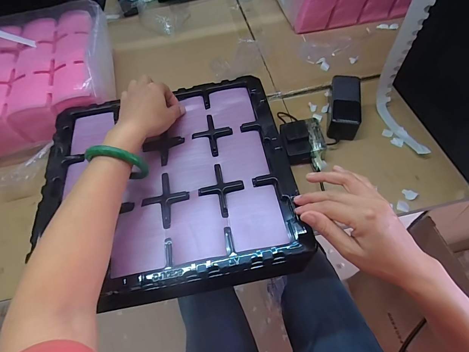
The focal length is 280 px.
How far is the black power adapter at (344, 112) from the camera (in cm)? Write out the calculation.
Endpoints: (347, 75), (343, 140)
Real size ≈ 13.1 cm
Size in pixels = √((347 - 343)² + (140 - 75)²) = 65 px
Depth = focal length · real size / size in pixels = 280 · 13.1 / 65 = 56.4 cm
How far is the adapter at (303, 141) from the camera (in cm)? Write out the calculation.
Endpoints: (315, 118), (315, 171)
Real size ≈ 10.0 cm
Size in pixels = 171 - 118 = 53 px
Depth = focal length · real size / size in pixels = 280 · 10.0 / 53 = 52.8 cm
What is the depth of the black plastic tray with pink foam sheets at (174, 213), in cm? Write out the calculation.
Endpoints: (31, 235), (296, 182)
Real size ≈ 44.4 cm
Size in pixels = √((296 - 31)² + (235 - 182)²) = 270 px
Depth = focal length · real size / size in pixels = 280 · 44.4 / 270 = 46.0 cm
